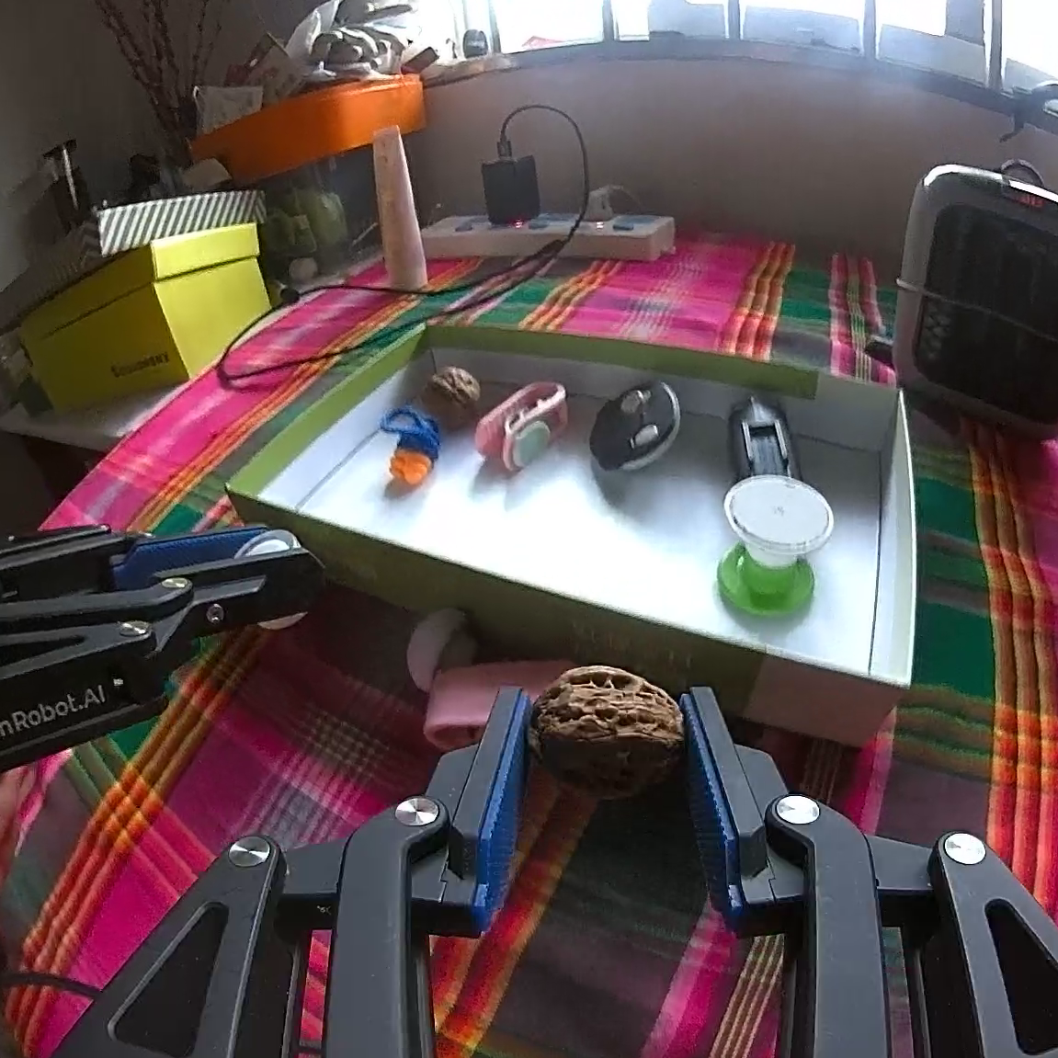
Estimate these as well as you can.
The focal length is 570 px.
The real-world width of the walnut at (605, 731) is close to 3.0 centimeters.
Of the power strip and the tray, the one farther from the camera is the power strip.
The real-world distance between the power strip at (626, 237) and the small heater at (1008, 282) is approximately 31.5 centimeters.
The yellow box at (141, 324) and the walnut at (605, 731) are 50.4 centimeters apart.
